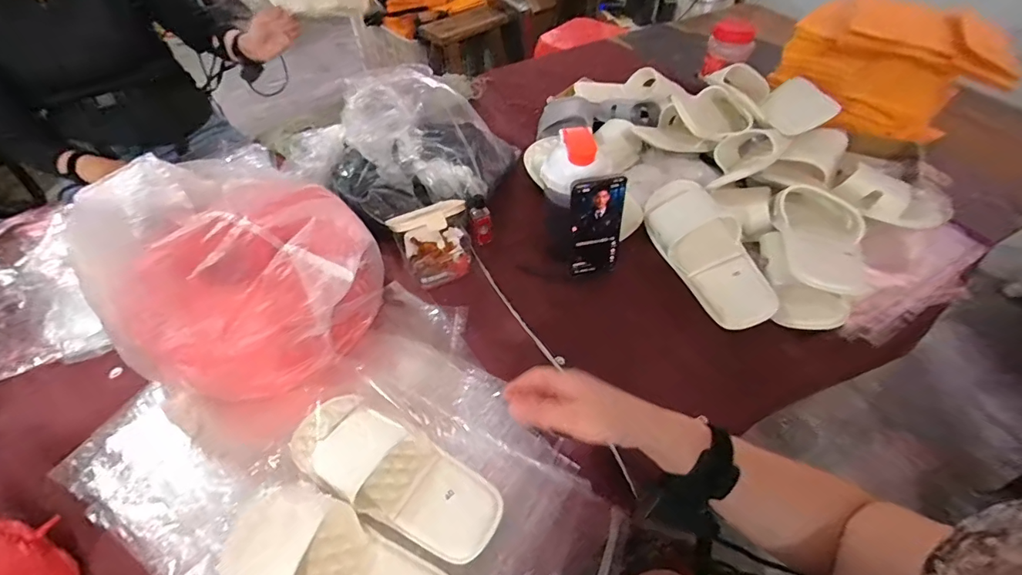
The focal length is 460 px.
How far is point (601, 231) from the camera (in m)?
0.64
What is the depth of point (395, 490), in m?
0.46
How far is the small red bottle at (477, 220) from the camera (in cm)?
73.4
